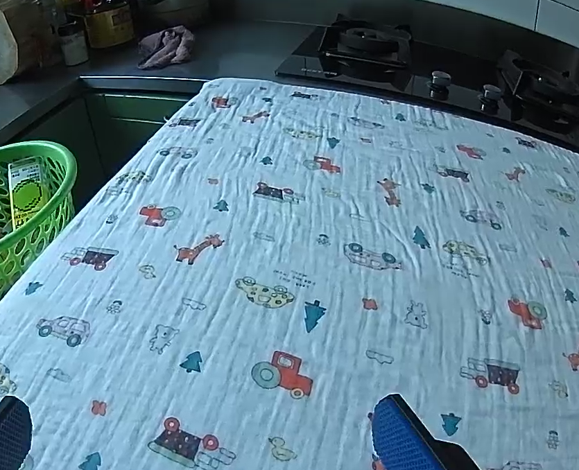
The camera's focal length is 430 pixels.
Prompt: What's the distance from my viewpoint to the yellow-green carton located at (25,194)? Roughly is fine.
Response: 48 cm.

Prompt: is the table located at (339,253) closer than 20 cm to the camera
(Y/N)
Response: N.

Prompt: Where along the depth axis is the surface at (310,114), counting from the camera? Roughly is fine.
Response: 62 cm.

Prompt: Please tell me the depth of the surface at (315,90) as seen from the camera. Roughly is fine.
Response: 70 cm.

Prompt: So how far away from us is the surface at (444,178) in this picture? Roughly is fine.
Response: 51 cm.

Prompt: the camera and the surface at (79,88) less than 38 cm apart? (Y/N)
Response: N.

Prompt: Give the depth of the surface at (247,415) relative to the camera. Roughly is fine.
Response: 27 cm.

